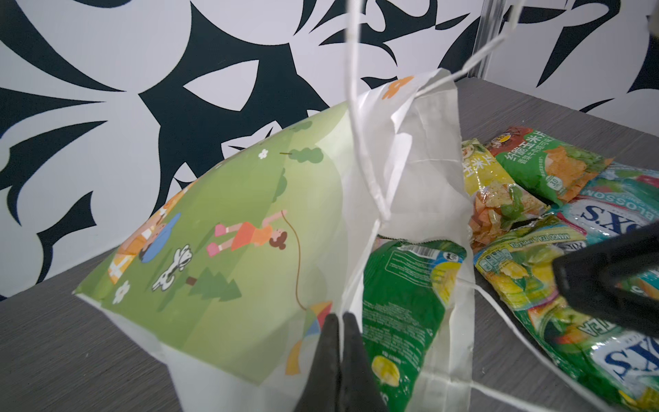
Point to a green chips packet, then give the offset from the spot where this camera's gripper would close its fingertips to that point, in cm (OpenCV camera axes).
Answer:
(549, 164), offset (28.2, -9.2, 21.2)

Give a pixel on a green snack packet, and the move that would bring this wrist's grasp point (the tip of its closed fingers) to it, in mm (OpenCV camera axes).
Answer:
(402,303), offset (49, 23, 77)

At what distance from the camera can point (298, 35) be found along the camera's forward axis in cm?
37.9

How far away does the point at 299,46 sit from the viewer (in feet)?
1.274

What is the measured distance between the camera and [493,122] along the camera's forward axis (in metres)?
0.448

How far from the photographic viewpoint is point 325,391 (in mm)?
61

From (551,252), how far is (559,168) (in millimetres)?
124

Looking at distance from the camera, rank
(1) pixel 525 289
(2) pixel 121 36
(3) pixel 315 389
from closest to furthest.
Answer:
(3) pixel 315 389 → (1) pixel 525 289 → (2) pixel 121 36

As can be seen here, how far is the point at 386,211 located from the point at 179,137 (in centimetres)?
39.9

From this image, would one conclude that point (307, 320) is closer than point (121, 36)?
Yes

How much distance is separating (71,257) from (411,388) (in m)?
0.540

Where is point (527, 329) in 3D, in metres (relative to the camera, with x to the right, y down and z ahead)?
(0.174, 0.114, 0.211)

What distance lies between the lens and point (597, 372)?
0.180 metres

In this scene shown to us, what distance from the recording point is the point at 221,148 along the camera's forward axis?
1.344 ft

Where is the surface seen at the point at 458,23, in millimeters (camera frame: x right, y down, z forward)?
(272, -369, 522)

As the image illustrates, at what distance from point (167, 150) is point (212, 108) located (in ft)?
0.317

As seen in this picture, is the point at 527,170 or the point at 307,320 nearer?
the point at 307,320

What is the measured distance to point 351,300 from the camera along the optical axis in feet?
0.289

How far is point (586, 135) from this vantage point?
388mm
